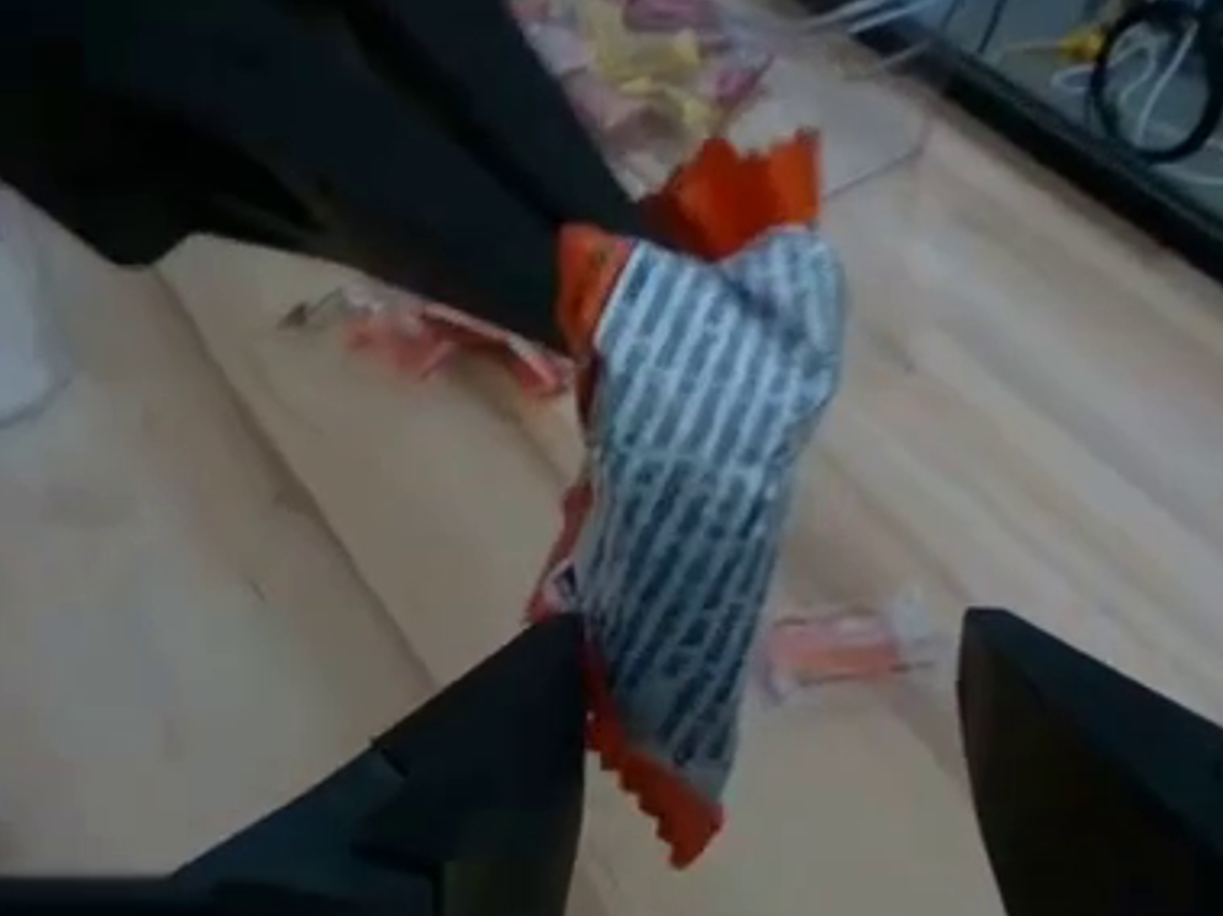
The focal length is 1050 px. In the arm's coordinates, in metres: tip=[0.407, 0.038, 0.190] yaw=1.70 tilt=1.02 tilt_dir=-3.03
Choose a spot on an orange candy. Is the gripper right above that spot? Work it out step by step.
Orange candy: at (701, 495)
Where the gripper would land: (759, 643)
Offset right in the image ≈ -0.008 m
Offset up in the image ≈ 0.000 m
Image right, in the arm's axes = (cos(yaw), sin(yaw)) = (cos(1.70), sin(1.70)) = (-0.129, 0.992)
Image up, in the arm's axes = (-sin(yaw), cos(yaw)) = (-0.992, -0.129)
Move = offset right * image right + offset up * image up = -0.008 * (-0.129, 0.992) + 0.000 * (-0.992, -0.129) = (0.001, -0.008) m
Target = tip + move = (0.407, 0.038) + (0.001, -0.008) = (0.408, 0.030) m
Length of the move = sqrt(0.001^2 + (-0.008)^2) = 0.008 m
Lined up (within 0.02 m)? 0.008 < 0.02, so yes
